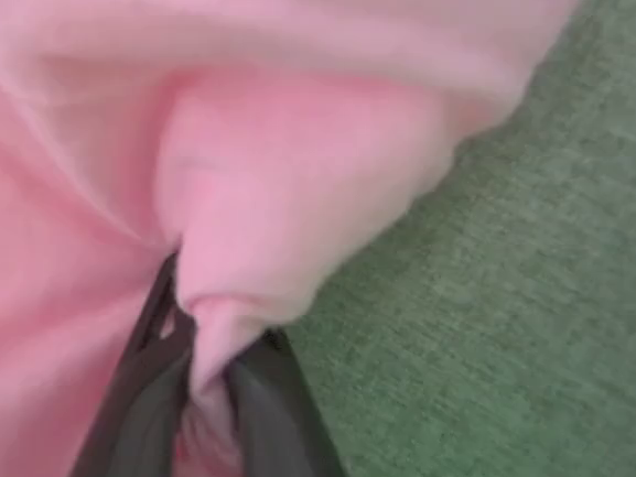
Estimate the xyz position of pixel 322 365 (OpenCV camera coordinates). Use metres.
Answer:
(0.000, 0.025, 0.112)

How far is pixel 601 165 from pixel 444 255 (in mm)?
33

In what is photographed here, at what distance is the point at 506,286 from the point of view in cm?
11.2

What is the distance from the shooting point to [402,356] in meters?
0.113

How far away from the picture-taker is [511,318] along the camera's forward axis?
112mm

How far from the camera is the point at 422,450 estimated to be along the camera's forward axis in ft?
0.370

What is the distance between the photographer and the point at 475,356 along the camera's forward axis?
11.2 cm

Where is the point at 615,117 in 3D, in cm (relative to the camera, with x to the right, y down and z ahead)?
(5.5, -2.3, 11.3)

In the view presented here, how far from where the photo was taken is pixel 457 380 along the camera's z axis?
113 millimetres

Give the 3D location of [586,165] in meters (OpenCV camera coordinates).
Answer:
(0.050, -0.014, 0.112)

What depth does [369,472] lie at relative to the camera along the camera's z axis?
0.371 ft

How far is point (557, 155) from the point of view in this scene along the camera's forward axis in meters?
0.112

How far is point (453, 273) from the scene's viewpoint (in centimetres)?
11.2

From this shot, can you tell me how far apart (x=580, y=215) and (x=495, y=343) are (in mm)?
29

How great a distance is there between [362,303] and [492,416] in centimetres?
3.1
